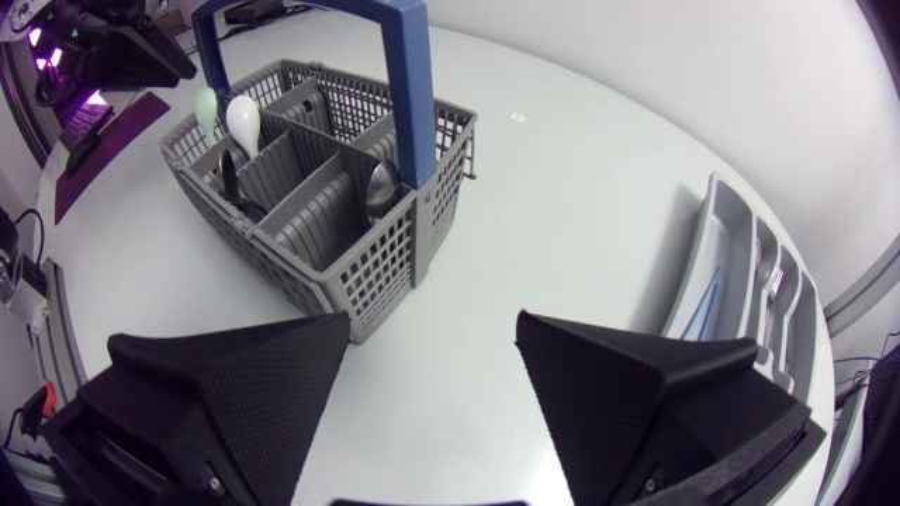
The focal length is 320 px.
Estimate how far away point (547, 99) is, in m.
0.452
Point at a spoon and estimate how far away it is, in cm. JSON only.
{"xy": [383, 190], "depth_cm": 14.9}
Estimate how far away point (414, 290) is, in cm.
25.6
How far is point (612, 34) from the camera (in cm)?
44.5
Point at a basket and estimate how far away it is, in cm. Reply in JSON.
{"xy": [345, 264], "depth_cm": 13.7}
